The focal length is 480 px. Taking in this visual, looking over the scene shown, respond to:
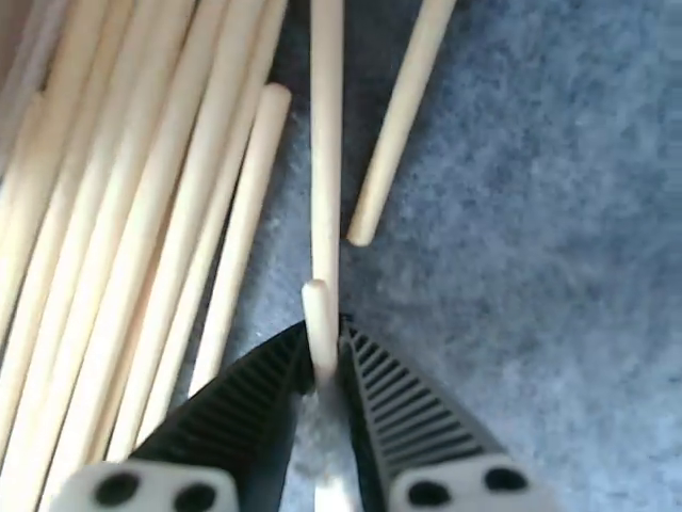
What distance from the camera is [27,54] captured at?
9.0 centimetres

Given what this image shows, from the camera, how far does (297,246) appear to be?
0.362 feet

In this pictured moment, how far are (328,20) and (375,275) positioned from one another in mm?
55

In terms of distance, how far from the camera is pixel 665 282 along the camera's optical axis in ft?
0.360

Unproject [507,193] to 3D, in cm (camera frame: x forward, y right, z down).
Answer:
(10.2, 3.5, -1.3)

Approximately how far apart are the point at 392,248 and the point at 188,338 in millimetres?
56

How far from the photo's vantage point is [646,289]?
0.363 ft

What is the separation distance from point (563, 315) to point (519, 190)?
0.034 meters

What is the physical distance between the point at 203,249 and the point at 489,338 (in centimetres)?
7.2

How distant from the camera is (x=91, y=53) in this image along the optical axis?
9.0cm

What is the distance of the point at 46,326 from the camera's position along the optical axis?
119 mm

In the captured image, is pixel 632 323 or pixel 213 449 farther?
pixel 632 323

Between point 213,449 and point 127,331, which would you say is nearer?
point 213,449

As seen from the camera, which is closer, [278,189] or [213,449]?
[213,449]

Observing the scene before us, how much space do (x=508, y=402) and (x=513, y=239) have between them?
1.86 inches

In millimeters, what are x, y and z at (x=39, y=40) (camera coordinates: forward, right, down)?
(89, -56, -40)

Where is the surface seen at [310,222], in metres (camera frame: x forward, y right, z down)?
(0.107, -0.007, -0.007)

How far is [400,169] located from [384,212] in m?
0.010

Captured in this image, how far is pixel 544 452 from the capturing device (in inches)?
5.28

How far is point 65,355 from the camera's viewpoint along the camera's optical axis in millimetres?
122

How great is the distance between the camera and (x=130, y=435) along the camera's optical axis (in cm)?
13.3
